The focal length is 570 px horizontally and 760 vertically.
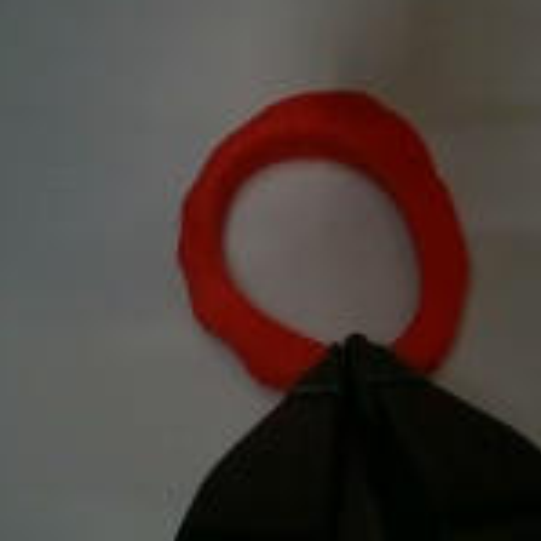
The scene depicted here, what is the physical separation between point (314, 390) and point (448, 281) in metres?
0.046

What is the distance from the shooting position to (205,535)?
75mm

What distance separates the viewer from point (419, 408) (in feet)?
0.336

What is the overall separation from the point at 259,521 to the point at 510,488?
0.035 metres

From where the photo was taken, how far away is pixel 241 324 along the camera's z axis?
0.480ft

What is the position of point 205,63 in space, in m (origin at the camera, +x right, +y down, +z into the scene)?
(-0.021, -0.051, 0.189)

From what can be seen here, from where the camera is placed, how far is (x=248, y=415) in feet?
0.476

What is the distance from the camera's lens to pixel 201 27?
7.70 inches

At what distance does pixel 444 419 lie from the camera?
97 millimetres

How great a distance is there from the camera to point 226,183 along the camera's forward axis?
165mm

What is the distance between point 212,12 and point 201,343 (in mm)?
91

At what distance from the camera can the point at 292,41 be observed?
0.186 metres

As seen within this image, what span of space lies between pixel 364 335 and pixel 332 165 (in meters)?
0.041

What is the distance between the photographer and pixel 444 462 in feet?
0.274

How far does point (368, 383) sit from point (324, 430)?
0.071 feet

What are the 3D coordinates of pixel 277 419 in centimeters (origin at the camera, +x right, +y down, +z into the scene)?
(0.1, 2.1, 10.5)

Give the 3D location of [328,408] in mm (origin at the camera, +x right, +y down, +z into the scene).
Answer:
(11, 20, 109)
